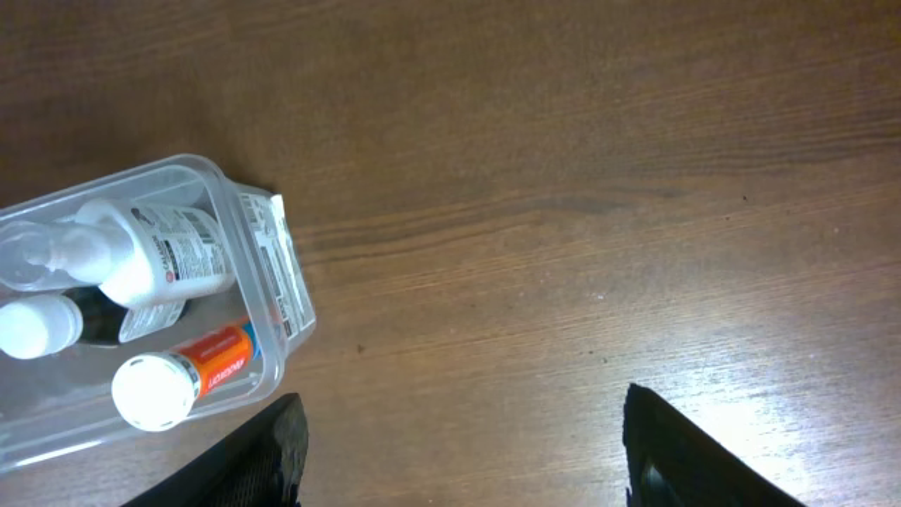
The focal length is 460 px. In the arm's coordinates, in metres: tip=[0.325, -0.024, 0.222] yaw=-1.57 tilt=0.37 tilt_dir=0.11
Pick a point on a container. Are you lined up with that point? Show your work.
Container: at (61, 420)
Where the gripper would land: (461, 282)
Error right in the image ~ -0.309 m
Error up in the image ~ -0.113 m
Image right, in the arm's axes = (cos(yaw), sin(yaw)) = (cos(-1.57), sin(-1.57)) = (0.001, -1.000)
Image up, in the arm's axes = (-sin(yaw), cos(yaw)) = (1.000, 0.001)
Move = error right * image right + error up * image up = -0.309 * (0.001, -1.000) + (-0.113) * (1.000, 0.001) = (-0.113, 0.309) m
Target = tip + move = (0.325, -0.024) + (-0.113, 0.309) = (0.212, 0.285) m
Length of the move = sqrt((-0.113)**2 + 0.309**2) = 0.329 m
Lined up (within 0.02 m)? 0.329 >= 0.02, so no
